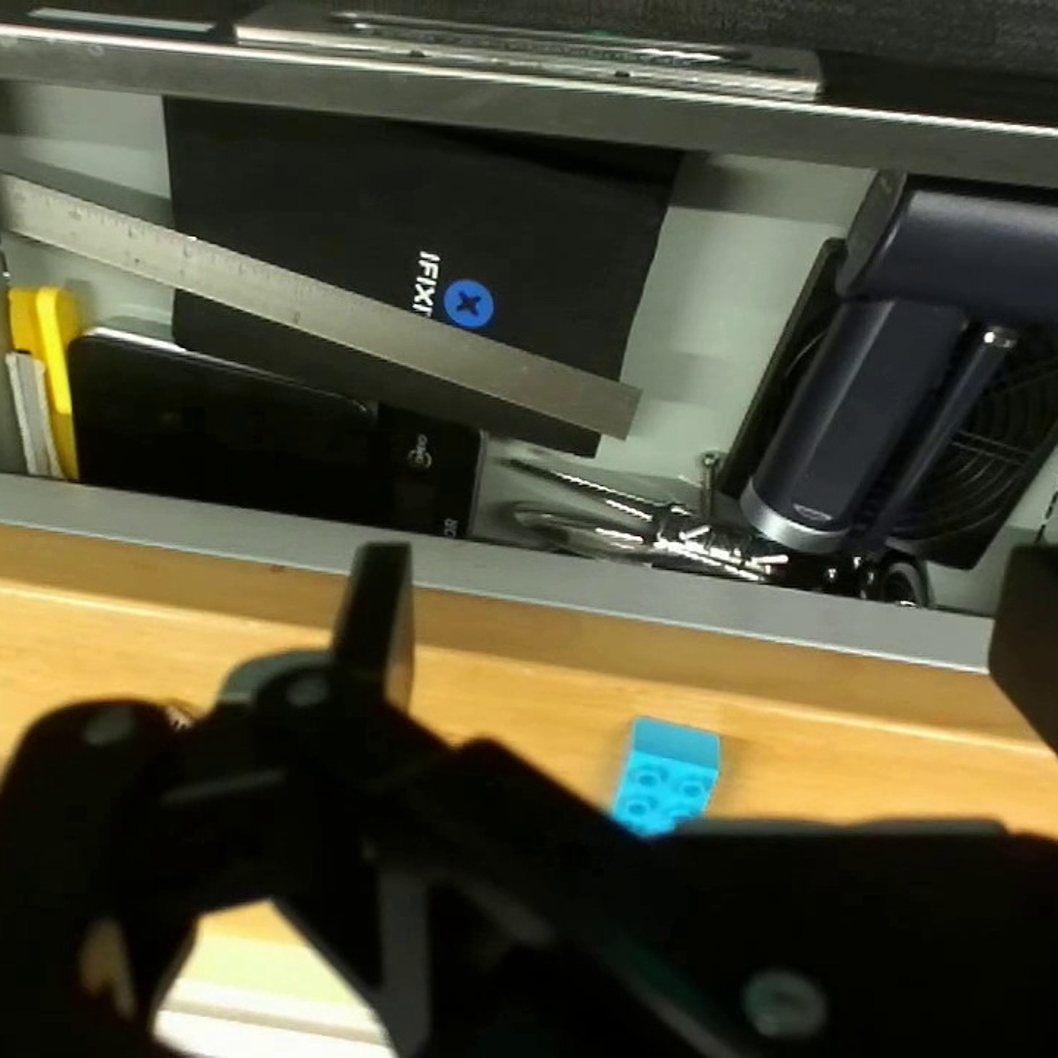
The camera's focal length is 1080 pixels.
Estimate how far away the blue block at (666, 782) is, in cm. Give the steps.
Physical size ≈ 3.2 cm
Edges: (623, 771), (710, 793)
Size in the image = √((710 − 623)² + (793 − 771)²) = 90 px
Depth = focal length × physical size / size in the image = 1080 × 3.2 / 90 = 38.4 cm
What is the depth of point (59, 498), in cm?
46.5
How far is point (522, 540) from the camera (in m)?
0.532
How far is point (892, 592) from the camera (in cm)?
48.2
